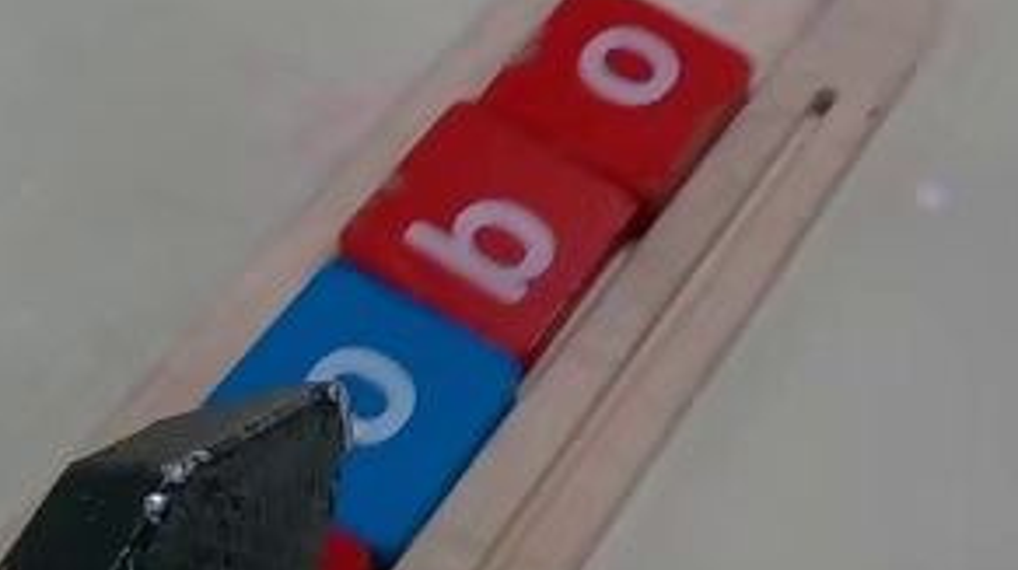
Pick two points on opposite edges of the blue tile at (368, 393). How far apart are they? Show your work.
Actual span ≈ 3.1 cm
Edge pixels: (281, 318), (459, 470)
Span in pixels = √((459 − 281)² + (470 − 318)²) = 234 px
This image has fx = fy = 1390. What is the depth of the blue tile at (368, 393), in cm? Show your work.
Distance = focal length × actual span / span in pixels = 1390 × 3.1 / 234 = 18.4 cm
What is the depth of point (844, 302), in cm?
19.8
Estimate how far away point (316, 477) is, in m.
0.098
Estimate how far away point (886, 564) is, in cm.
17.9
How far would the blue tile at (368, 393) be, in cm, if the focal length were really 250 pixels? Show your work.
Distance = focal length × actual span / span in pixels = 250 × 3.1 / 234 = 3.3 cm
